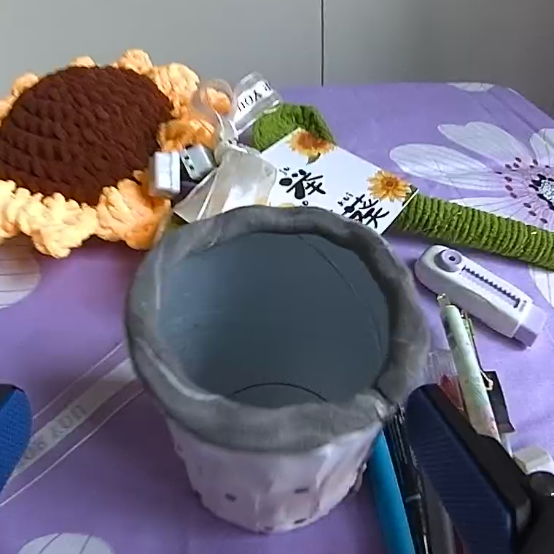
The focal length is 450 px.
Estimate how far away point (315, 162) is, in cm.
25.5
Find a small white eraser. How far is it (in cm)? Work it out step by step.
Position in the image: (162, 170)
Endpoints: (165, 151), (165, 197)
Apparent size = 197 - 151 = 46 px
Physical size ≈ 2.6 cm
Distance = focal length × physical size / apparent size = 450 × 2.6 / 46 = 25.4 cm
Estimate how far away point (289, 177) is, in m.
0.248
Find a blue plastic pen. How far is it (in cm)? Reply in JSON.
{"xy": [389, 503], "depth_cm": 13.9}
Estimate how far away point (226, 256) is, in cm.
12.2
